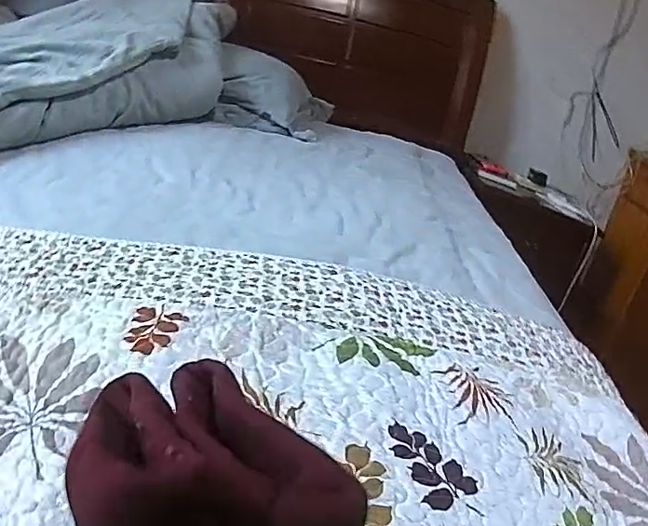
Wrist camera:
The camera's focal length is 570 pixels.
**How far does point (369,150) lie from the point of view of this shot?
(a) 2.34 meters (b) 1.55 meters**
b

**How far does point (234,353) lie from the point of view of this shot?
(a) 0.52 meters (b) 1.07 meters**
a

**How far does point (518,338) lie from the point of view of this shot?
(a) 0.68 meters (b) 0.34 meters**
a

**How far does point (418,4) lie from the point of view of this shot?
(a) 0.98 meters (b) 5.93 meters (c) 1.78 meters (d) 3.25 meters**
c

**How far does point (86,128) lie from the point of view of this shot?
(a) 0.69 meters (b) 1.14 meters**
b

